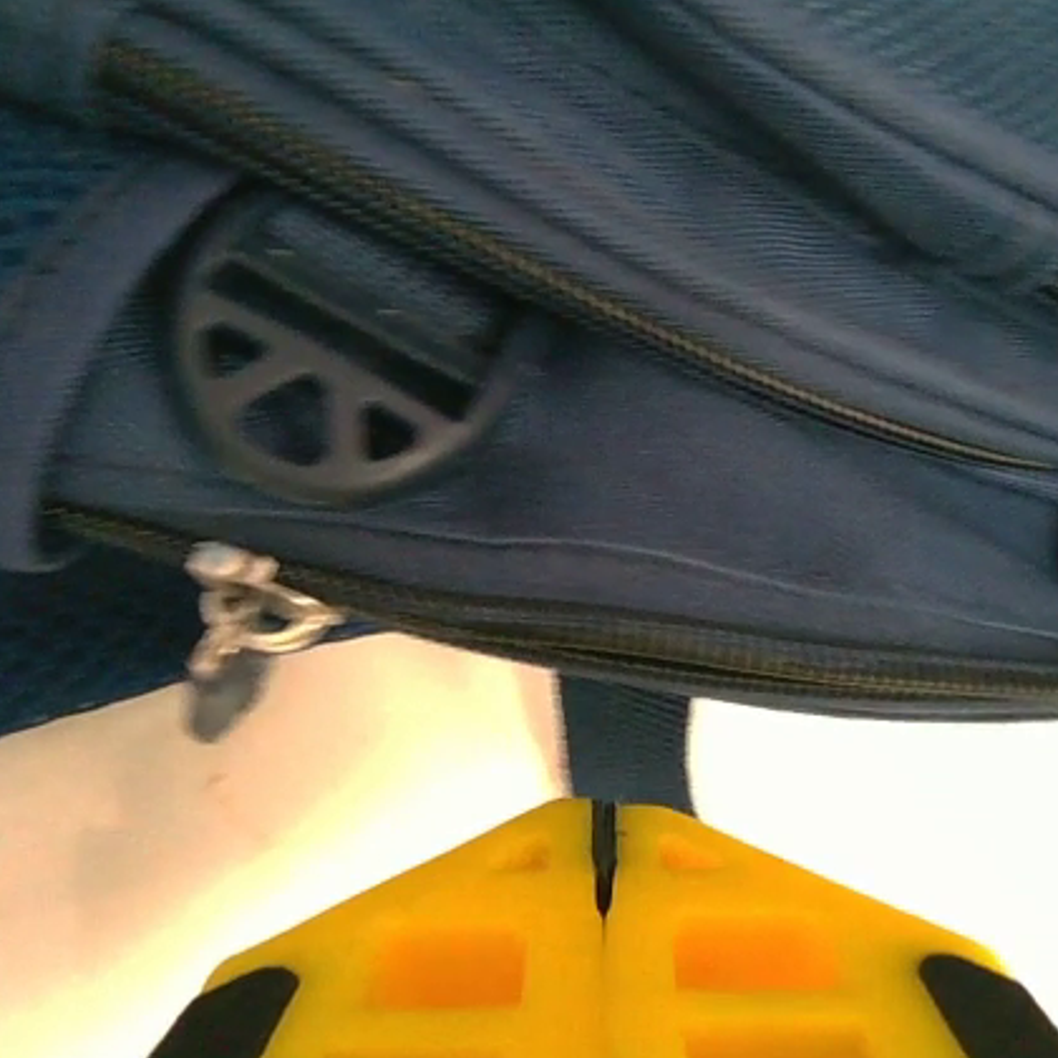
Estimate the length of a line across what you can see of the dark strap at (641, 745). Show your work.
Physical size ≈ 1.8 cm
Opposite edges: (565, 735), (687, 752)
Apparent size = √((687 − 565)² + (752 − 735)²) = 123 px
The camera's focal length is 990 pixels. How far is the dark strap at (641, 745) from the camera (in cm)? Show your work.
Depth = focal length × physical size / apparent size = 990 × 1.8 / 123 = 14.5 cm
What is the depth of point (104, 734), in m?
0.131
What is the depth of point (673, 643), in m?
0.101
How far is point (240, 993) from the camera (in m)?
0.061
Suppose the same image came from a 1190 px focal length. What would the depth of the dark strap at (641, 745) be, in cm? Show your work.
Depth = focal length × physical size / apparent size = 1190 × 1.8 / 123 = 17.4 cm
